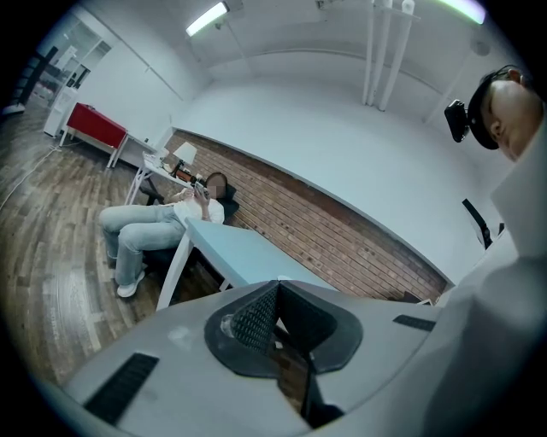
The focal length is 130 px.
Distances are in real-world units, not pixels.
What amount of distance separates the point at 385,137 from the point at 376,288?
4.870 ft

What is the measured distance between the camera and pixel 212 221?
3.284 ft

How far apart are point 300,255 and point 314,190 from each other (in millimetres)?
635

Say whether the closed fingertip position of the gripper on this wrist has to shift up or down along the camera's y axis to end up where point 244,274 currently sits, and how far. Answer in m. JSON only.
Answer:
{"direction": "down", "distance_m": 0.151}

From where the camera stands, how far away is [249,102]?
155.7 centimetres

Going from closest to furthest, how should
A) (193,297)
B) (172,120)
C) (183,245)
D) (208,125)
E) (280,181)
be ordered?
1. (183,245)
2. (193,297)
3. (280,181)
4. (208,125)
5. (172,120)

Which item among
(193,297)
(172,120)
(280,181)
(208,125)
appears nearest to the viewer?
(193,297)

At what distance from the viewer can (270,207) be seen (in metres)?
1.30

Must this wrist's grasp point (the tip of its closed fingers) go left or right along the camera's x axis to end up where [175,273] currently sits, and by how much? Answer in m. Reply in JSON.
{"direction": "left", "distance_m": 0.523}

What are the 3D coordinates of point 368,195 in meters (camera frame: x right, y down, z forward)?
(0.792, -0.188, 0.947)

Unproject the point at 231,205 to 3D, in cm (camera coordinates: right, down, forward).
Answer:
(-43.8, -12.8, 125.0)

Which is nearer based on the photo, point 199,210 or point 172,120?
point 199,210

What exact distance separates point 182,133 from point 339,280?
377.6 centimetres

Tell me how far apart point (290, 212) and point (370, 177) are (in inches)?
31.72

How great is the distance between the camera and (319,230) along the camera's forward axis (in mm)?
1139

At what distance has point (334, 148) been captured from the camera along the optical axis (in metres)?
1.09

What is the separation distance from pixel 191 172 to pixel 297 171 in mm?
1687

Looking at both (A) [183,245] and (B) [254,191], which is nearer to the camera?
(A) [183,245]

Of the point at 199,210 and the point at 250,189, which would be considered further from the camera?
the point at 250,189

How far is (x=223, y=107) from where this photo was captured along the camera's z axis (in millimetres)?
1727

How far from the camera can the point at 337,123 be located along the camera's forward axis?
3.705ft

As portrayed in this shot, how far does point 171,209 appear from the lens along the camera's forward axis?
0.77 meters

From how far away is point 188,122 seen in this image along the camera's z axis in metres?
1.97

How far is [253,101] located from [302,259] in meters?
2.23

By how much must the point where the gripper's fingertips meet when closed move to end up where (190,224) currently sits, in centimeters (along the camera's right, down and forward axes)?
(-39.0, -2.2, 41.2)

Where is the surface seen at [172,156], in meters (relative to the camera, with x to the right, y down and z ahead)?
(-2.113, -1.268, 2.098)

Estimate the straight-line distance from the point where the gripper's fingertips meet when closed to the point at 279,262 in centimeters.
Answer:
73.5
